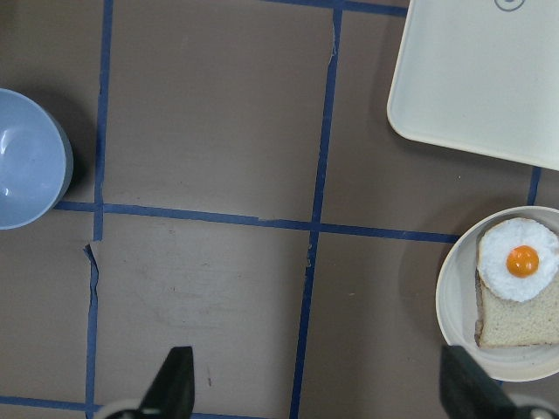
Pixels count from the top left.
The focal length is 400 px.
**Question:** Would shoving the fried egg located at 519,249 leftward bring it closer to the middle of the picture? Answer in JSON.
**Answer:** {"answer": "yes"}

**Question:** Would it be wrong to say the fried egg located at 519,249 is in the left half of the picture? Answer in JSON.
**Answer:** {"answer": "yes"}

